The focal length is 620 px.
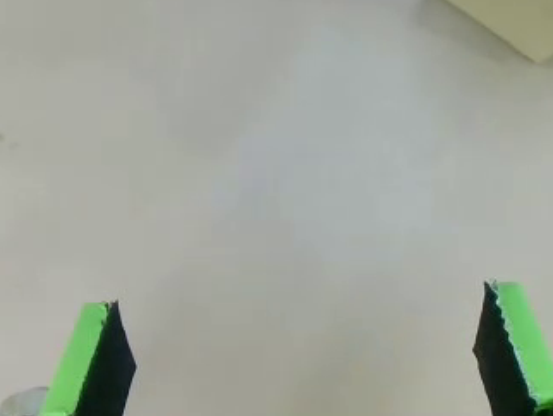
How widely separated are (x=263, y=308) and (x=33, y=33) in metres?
0.215

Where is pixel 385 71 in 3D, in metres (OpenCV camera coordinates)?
(0.063, -0.079, 0.350)

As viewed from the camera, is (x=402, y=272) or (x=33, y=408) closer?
(x=33, y=408)

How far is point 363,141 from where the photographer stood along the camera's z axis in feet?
1.142

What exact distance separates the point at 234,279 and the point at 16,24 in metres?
0.205

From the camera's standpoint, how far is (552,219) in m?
0.346

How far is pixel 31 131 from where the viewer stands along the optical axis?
1.144ft

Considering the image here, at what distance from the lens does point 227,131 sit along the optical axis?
13.72 inches

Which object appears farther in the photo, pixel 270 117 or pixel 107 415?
pixel 270 117

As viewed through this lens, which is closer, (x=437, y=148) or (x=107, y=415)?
(x=107, y=415)

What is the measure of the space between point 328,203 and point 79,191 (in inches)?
5.62

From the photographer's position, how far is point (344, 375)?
0.342m

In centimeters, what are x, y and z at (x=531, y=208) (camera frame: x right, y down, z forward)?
(15.0, 0.3, 34.7)

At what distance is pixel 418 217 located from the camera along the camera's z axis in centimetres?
34.6

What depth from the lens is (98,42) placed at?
1.152ft

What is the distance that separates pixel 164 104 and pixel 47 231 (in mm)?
101

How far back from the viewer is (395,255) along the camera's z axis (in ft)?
1.133

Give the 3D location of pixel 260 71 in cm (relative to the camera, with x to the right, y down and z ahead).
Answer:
(-1.0, -7.8, 35.0)

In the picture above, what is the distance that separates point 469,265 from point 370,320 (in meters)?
0.065

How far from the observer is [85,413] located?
112 millimetres

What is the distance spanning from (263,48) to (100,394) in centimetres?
26.5
